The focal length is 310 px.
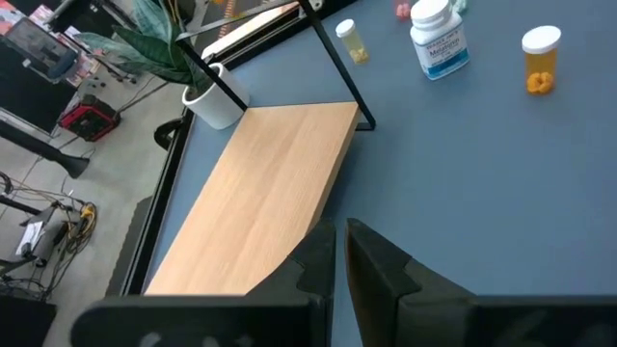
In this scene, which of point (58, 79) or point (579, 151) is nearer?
point (579, 151)

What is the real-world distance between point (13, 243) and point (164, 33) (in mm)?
3634

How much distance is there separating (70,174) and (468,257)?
168.09 inches

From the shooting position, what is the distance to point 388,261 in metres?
0.07

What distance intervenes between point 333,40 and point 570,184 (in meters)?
0.41

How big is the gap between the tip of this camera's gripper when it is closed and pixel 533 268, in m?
0.21

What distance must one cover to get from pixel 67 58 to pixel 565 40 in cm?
494.7

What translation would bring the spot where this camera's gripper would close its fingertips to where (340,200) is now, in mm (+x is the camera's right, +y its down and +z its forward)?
(24, 8, 249)

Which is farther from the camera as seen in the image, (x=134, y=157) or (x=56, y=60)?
(x=56, y=60)

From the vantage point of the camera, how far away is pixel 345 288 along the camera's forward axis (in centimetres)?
30.3

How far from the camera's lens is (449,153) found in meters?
0.32

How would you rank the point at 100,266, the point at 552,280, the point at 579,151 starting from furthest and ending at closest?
1. the point at 100,266
2. the point at 579,151
3. the point at 552,280

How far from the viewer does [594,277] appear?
215 millimetres

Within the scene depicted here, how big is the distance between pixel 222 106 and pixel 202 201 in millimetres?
196

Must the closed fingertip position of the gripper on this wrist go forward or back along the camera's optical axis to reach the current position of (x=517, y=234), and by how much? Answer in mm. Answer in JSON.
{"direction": "forward", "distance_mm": 142}

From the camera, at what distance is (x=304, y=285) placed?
0.06m

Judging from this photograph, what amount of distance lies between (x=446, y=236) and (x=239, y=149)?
0.28 meters

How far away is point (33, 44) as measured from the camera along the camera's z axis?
3564 millimetres

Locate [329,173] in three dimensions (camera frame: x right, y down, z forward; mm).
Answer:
(19, -2, 329)

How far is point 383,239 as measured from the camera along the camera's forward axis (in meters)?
0.09

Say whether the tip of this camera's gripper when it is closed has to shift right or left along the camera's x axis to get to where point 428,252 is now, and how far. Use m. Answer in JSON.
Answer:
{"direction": "right", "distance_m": 0.096}

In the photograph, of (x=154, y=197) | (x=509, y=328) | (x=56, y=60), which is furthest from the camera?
(x=56, y=60)

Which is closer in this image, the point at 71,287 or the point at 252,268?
the point at 252,268

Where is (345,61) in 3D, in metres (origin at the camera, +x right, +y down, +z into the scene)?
(0.054, -0.181, 0.489)

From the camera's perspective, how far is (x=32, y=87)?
367.6cm

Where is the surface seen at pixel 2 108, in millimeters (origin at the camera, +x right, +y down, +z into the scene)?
(-3453, -759, 3458)

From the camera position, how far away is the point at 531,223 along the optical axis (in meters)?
0.25
